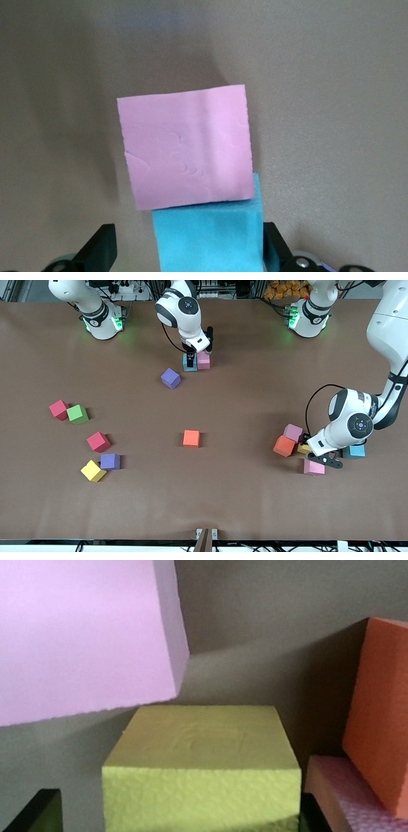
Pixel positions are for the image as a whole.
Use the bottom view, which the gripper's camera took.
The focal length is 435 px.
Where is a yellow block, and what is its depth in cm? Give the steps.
Position in the image: (202, 811)
Edges: (104, 811), (299, 811)
Size in pixels = 299 - 104 = 195 px
True size ≈ 5.9 cm
Distance = focal length × true size / size in pixels = 435 × 5.9 / 195 = 13.2 cm
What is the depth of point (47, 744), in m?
0.197
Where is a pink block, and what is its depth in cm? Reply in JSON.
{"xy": [60, 599], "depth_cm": 12.3}
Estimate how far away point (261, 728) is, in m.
0.163
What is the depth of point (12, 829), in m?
0.123
